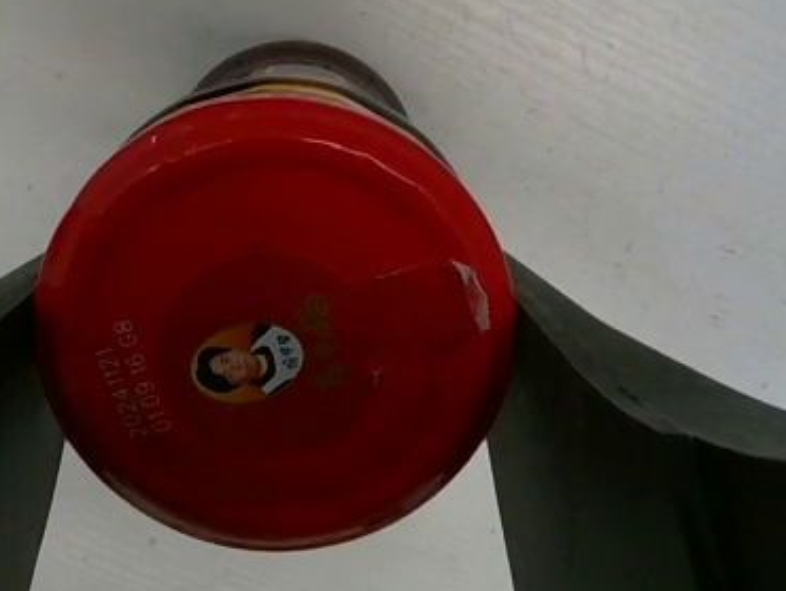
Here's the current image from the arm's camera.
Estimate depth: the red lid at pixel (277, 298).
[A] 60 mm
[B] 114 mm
[B] 114 mm
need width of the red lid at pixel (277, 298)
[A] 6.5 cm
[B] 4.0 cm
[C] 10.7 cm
[A] 6.5 cm
